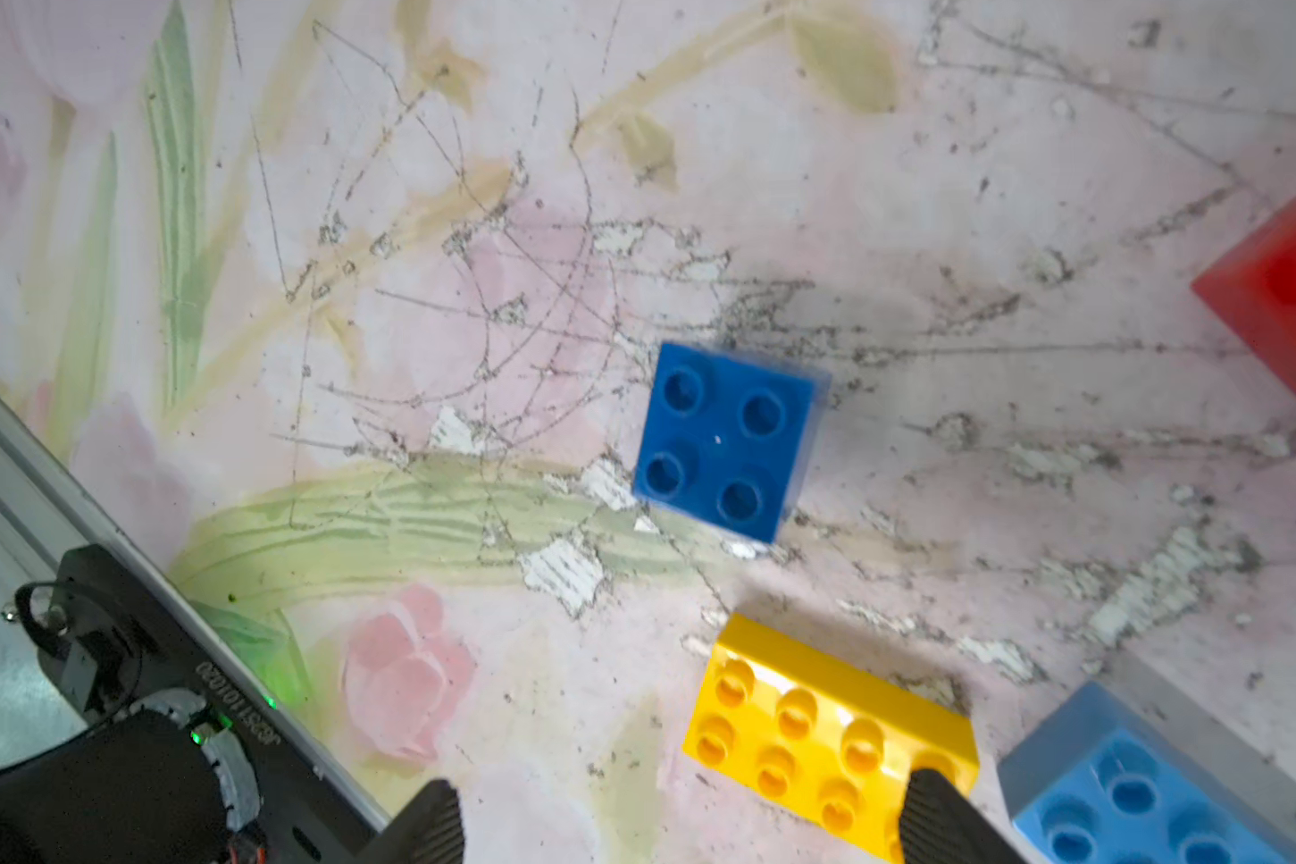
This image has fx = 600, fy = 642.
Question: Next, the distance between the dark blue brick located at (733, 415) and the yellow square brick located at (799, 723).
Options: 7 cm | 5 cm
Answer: 7 cm

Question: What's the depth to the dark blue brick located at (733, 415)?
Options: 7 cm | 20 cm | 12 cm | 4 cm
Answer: 12 cm

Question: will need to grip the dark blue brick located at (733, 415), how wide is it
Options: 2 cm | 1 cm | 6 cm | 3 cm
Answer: 3 cm

